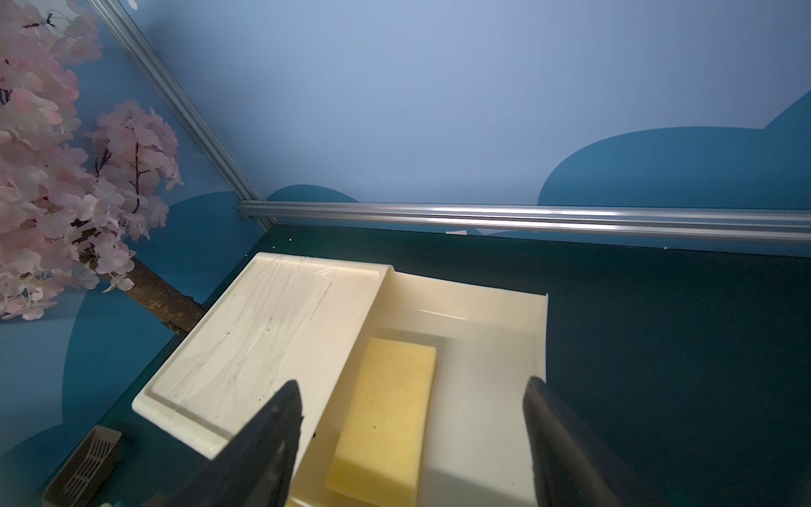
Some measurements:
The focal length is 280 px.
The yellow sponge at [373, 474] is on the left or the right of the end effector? Left.
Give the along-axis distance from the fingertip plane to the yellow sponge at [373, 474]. 0.064 m.
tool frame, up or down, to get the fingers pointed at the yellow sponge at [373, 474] Down.
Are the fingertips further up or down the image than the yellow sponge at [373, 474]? Up.
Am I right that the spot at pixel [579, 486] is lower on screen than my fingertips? Yes.
